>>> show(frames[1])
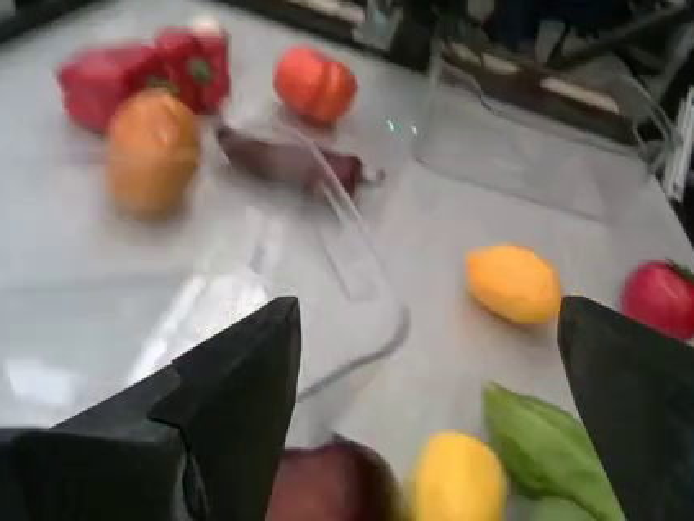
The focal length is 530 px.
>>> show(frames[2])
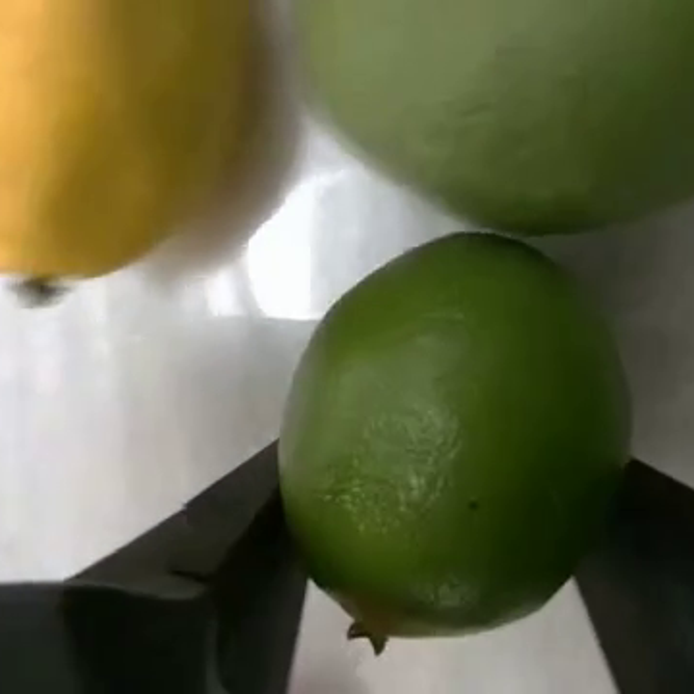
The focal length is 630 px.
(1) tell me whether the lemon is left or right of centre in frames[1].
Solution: right
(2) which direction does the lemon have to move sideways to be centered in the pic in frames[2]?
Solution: right
